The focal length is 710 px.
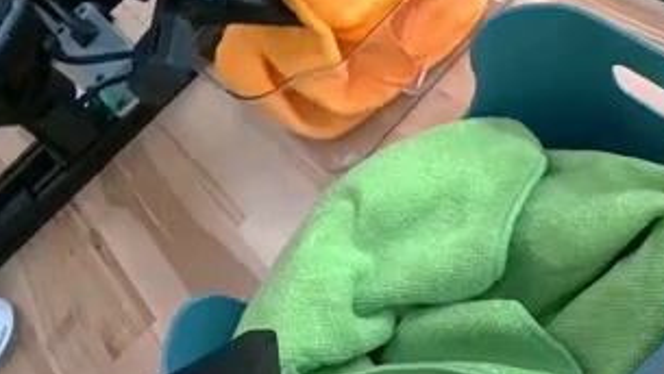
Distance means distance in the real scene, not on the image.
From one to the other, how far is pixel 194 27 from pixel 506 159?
0.22 m

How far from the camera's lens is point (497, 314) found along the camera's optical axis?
0.30 metres

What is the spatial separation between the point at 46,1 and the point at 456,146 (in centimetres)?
56.7

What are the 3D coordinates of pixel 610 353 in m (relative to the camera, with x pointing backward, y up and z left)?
(-0.279, -0.070, -0.117)

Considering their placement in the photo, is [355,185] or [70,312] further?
[70,312]

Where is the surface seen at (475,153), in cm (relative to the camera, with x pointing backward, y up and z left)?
(-35.6, 1.7, -7.4)

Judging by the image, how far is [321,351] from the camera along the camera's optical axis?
0.30m

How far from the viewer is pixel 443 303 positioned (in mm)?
320

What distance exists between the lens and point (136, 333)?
54.4cm

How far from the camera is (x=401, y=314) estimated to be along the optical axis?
329 mm

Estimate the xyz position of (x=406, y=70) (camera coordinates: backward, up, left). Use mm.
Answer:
(-516, 84, -56)

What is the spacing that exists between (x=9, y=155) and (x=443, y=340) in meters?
0.57

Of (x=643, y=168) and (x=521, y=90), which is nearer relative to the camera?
(x=643, y=168)

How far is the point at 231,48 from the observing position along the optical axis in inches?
20.28

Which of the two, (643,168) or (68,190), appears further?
(68,190)

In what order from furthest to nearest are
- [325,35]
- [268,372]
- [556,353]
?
[325,35] > [556,353] > [268,372]

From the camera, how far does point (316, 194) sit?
20.73 inches

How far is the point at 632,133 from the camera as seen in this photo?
0.36m

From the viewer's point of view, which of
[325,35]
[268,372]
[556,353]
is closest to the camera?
[268,372]

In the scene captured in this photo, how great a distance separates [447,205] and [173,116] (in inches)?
14.70

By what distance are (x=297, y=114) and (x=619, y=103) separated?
0.791ft

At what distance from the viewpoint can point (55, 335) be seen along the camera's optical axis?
58.4cm

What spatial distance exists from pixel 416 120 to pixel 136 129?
0.910 feet
